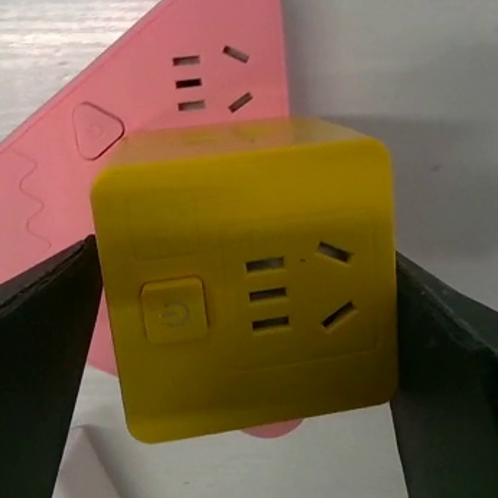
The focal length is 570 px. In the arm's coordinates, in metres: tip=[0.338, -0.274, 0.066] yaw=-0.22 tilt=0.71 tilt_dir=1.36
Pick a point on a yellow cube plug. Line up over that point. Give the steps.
Yellow cube plug: at (246, 236)
Going straight down, the gripper lands at: (235, 257)
Gap right in the picture: about 0.004 m
Gap up in the picture: about 0.015 m
Picture right, in the arm's axes = (cos(yaw), sin(yaw)) = (cos(-0.22), sin(-0.22)) = (0.976, -0.218)
Picture up, in the arm's axes = (-sin(yaw), cos(yaw)) = (0.218, 0.976)
Move = gap right * picture right + gap up * picture up = 0.004 * (0.976, -0.218) + 0.015 * (0.218, 0.976) = (0.007, 0.014) m
Target = tip + move = (0.338, -0.274) + (0.007, 0.014) = (0.345, -0.260) m
Length of the move = sqrt(0.007^2 + 0.014^2) = 0.016 m
Lined up before moving (within 0.02 m)? 0.016 < 0.02, so yes
